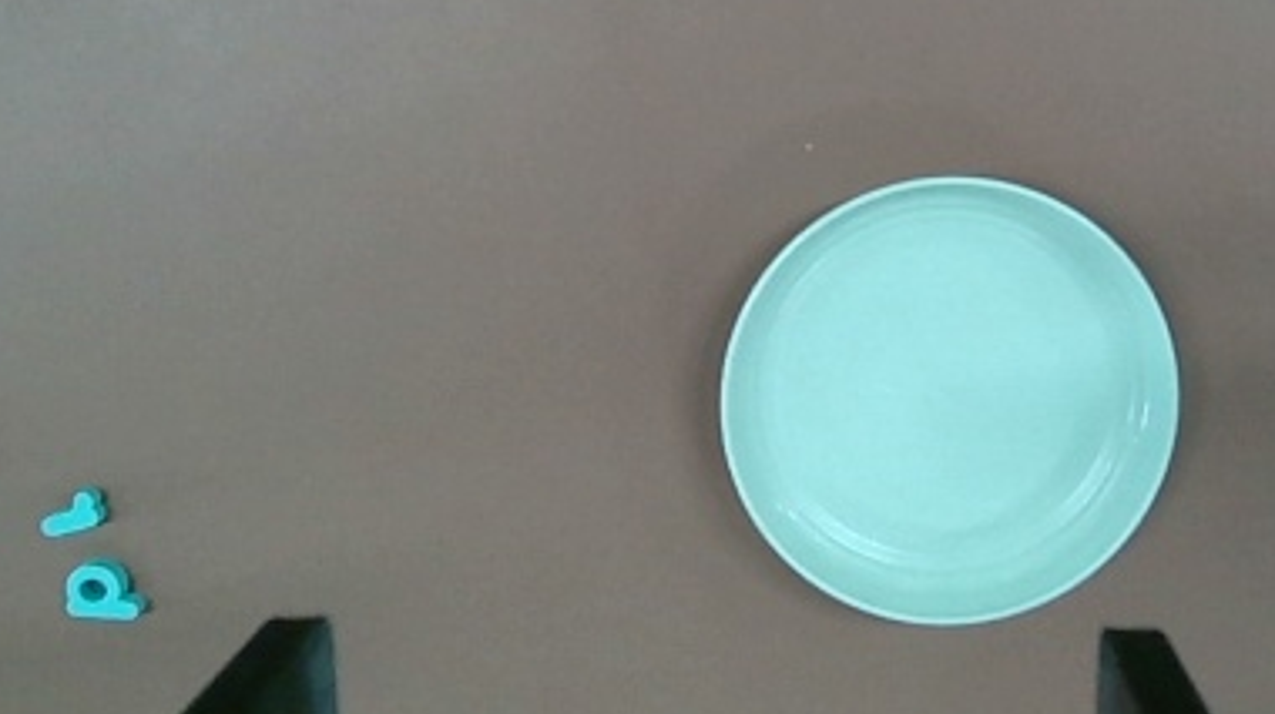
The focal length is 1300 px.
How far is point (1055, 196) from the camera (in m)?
0.573
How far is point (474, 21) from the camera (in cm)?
55.7
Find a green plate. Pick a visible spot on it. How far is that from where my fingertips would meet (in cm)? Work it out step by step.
Where the fingertips would meet: at (727, 655), depth: about 16.4 cm
Green plate: at (951, 363), depth: about 57.6 cm
Forward = object depth - fingertip depth = 57.6 - 16.4 = 41.2 cm
Right of the fingertips: about 7.2 cm
Down from the fingertips: about 2.0 cm
Straight-line distance = sqrt(forward^2 + right^2 + down^2) = sqrt(41.2^2 + 7.2^2 + 2.0^2) = 41.9 cm
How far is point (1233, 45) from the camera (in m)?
0.568
